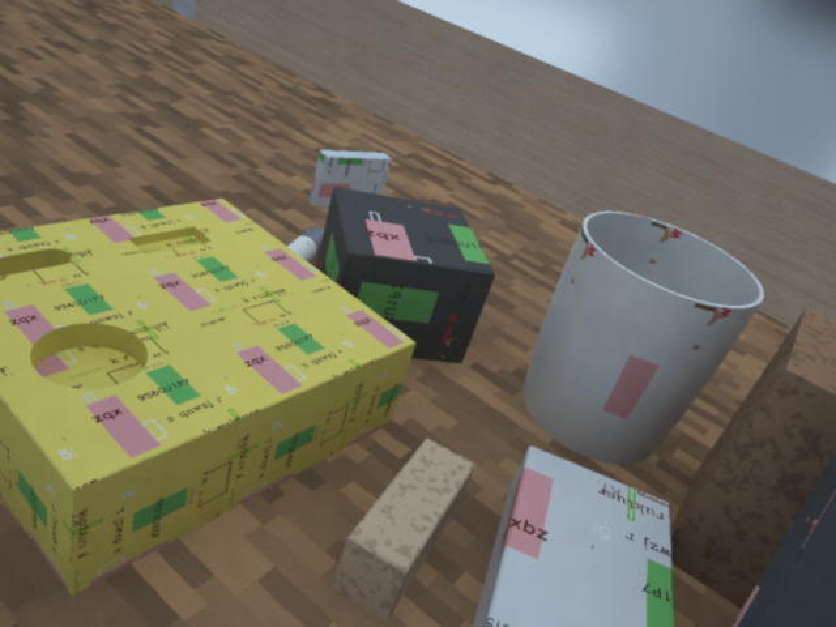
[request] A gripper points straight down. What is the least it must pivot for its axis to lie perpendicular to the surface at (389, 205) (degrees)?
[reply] 0
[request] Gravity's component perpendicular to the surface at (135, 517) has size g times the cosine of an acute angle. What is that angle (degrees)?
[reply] 90
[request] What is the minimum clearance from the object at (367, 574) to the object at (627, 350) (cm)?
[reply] 7
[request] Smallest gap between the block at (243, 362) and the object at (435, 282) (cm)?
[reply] 1
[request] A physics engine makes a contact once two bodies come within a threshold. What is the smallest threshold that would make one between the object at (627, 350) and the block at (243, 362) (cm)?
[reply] 7
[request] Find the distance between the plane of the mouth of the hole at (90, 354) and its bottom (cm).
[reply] 1
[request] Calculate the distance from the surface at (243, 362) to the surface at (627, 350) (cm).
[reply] 15
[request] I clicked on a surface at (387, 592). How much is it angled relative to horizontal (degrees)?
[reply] 90
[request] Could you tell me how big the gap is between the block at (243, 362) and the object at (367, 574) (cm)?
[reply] 3
